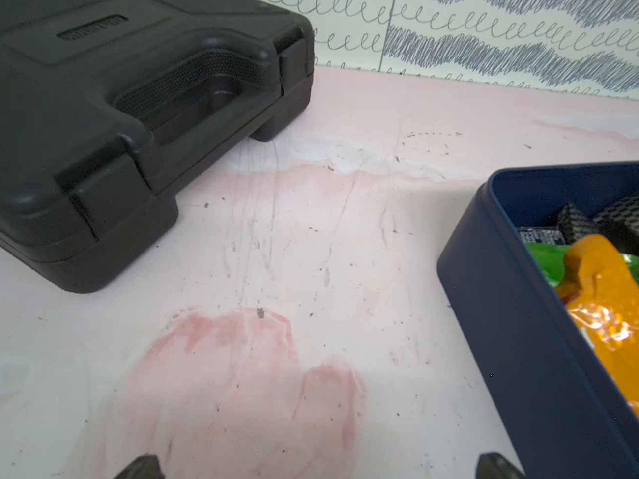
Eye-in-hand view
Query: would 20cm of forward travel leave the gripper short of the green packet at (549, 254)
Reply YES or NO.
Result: NO.
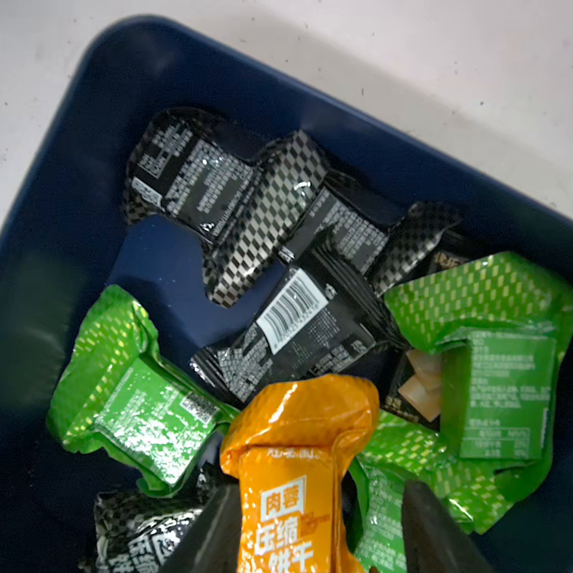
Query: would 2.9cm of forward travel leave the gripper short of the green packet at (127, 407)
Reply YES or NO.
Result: YES.
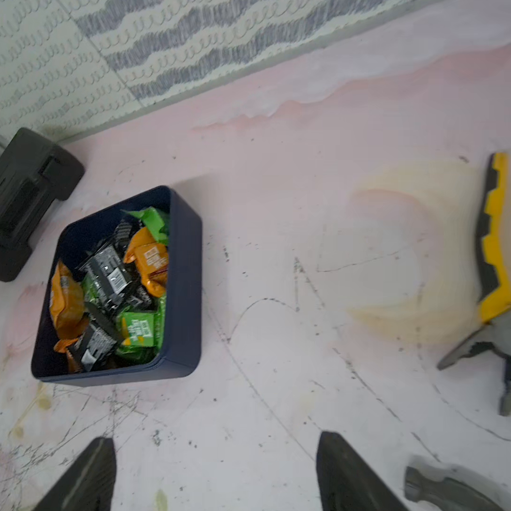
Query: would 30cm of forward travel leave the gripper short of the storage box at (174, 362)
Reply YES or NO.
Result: NO.
